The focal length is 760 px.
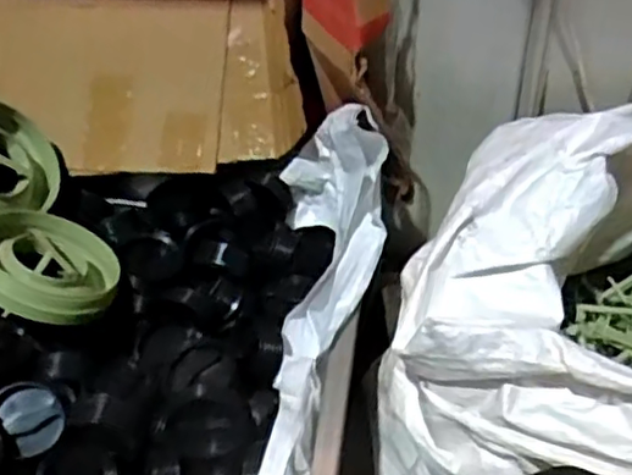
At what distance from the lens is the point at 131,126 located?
85.9 centimetres

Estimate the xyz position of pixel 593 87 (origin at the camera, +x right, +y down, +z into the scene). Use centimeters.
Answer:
(26.8, -14.4, 72.6)

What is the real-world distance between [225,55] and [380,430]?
17.53 inches

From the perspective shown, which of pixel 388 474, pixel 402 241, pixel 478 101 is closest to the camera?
pixel 388 474

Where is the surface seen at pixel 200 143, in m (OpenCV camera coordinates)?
(-0.125, -0.101, 0.868)

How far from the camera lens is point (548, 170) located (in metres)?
0.557

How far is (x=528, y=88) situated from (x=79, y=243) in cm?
47.5

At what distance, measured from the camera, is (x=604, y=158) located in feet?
1.780

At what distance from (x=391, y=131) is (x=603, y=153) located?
0.275m

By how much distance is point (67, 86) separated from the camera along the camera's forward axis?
906 mm

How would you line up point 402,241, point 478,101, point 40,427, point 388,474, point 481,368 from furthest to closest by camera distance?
1. point 402,241
2. point 478,101
3. point 388,474
4. point 40,427
5. point 481,368

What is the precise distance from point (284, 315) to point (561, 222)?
33.2 cm

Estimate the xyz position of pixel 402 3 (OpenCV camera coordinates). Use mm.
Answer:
(83, -218, 734)

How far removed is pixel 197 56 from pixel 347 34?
0.217 metres

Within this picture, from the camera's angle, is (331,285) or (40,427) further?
(331,285)

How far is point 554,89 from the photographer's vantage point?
2.413ft

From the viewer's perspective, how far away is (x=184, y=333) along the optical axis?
74.5cm

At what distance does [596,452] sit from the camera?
1.570 feet

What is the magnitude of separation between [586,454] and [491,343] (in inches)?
3.91

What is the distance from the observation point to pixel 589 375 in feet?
1.563

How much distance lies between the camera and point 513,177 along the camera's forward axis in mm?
554

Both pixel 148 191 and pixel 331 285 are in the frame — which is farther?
pixel 148 191
